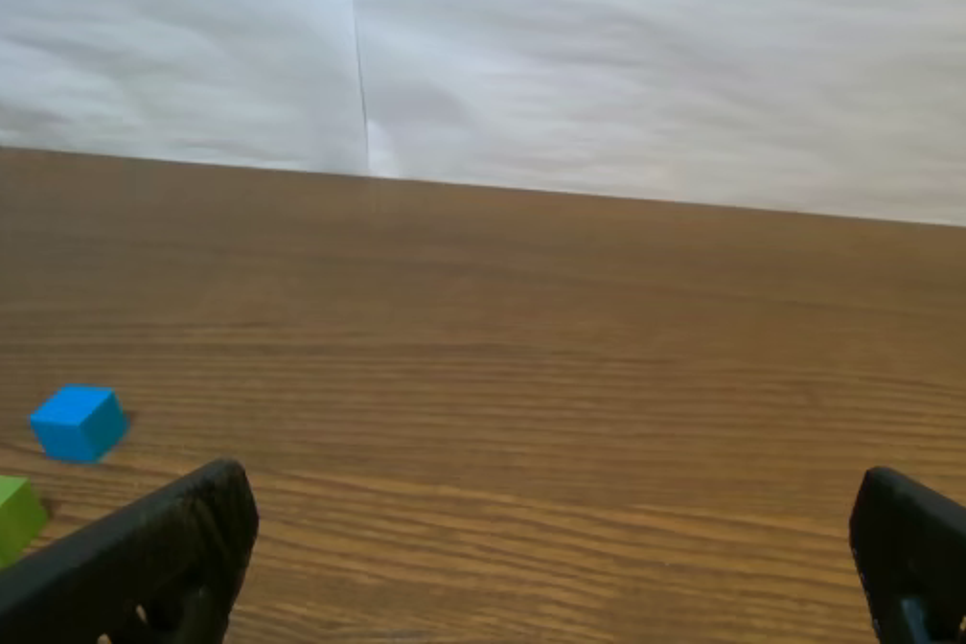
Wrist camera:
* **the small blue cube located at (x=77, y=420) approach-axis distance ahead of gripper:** 16.5 cm
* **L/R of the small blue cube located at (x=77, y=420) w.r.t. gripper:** Left
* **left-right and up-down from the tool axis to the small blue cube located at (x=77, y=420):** Left 23.5 cm, down 12.1 cm
